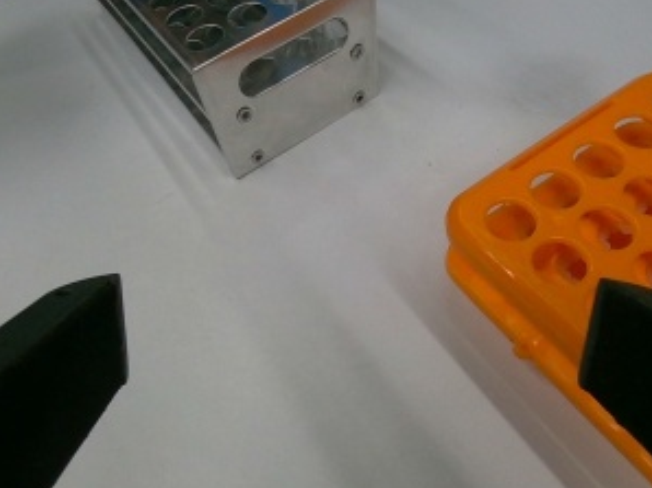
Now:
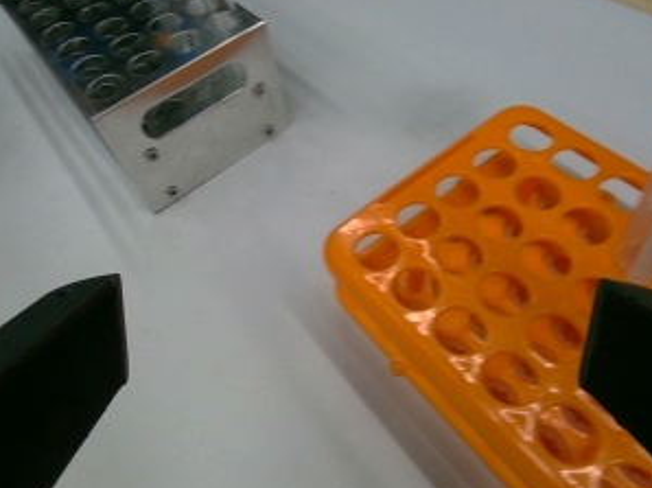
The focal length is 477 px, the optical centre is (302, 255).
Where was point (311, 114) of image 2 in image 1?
[402, 82]
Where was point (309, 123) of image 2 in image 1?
[401, 91]
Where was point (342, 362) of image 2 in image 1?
[449, 342]
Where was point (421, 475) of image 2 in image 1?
[544, 468]
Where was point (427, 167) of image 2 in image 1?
[560, 134]
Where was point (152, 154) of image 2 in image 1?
[244, 113]
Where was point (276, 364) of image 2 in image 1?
[377, 340]
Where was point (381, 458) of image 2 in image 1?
[499, 446]
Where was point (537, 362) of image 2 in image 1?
out of view
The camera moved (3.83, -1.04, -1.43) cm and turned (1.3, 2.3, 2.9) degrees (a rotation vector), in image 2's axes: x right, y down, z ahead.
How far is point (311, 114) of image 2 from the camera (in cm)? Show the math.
In image 1: (402, 82)
Lens distortion: small
Without the rotation = (402, 82) rotated by (-1.3, -2.3, -2.9) degrees = (373, 91)
Disparity in x = 373 - 311 = 62 px
Pixels from centre = 373 - 302 = 71 px
Depth = (focal length * move right - pixels from centre * move ahead) / disparity = (477 * 3.83 - 71 * (-1.43)) / 62 = (1826.91 - (-101.53)) / 62 = 1928.44 / 62 = 31.1 cm
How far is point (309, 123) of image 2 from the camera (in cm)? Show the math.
In image 1: (401, 91)
Lens distortion: small
Without the rotation = (401, 91) rotated by (-1.3, -2.3, -2.9) degrees = (373, 100)
Disparity in x = 373 - 309 = 64 px
Pixels from centre = 373 - 302 = 71 px
Depth = (focal length * move right - pixels from centre * move ahead) / disparity = (477 * 3.83 - 71 * (-1.43)) / 64 = (1826.91 - (-101.53)) / 64 = 1928.44 / 64 = 30.1 cm
